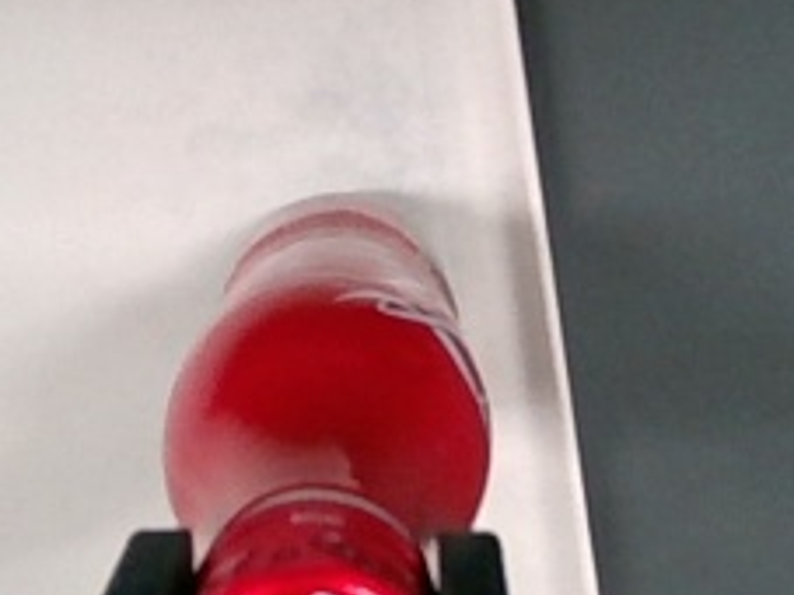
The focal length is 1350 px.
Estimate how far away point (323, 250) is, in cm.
24.7
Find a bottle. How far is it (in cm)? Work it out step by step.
Pixel: (330, 407)
Edges: (173, 498), (480, 498)
Apparent span = 480 − 173 = 307 px
Actual span ≈ 4.3 cm
Distance = focal length × actual span / apparent span = 1350 × 4.3 / 307 = 18.9 cm
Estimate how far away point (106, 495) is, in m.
0.330
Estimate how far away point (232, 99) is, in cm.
32.0
